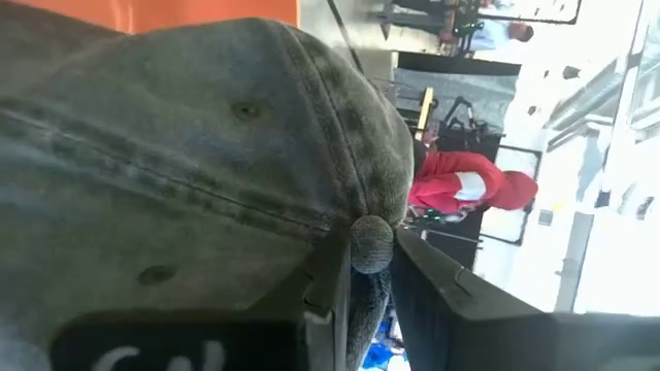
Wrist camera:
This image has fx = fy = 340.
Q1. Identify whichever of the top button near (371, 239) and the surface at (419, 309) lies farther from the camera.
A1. top button near (371, 239)

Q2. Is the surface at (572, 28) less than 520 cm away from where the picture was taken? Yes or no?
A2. yes

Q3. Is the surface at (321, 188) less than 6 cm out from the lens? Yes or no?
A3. no

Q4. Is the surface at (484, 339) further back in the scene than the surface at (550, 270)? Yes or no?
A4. no

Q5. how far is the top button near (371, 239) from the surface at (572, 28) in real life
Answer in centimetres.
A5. 440

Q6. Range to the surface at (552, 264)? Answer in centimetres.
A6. 334

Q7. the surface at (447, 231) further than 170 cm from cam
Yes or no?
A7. yes

